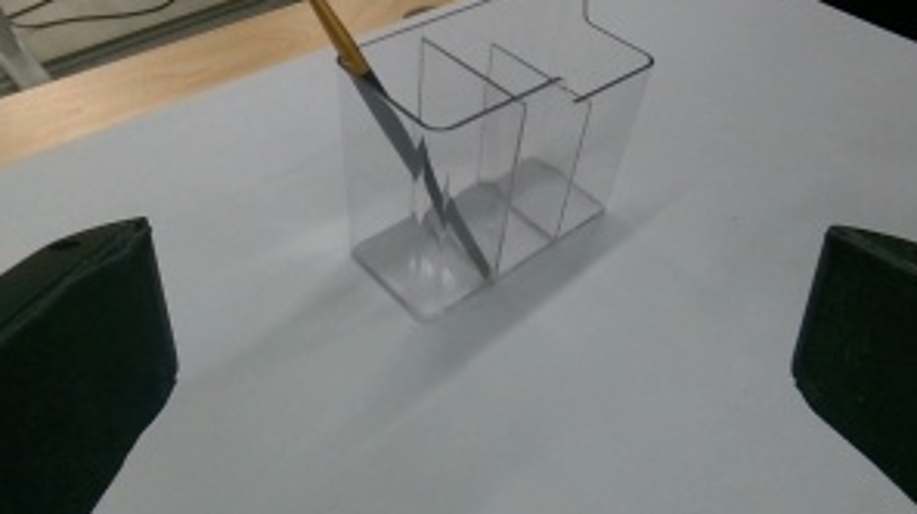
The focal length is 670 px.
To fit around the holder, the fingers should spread 14 centimeters.
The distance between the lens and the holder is 25 centimeters.
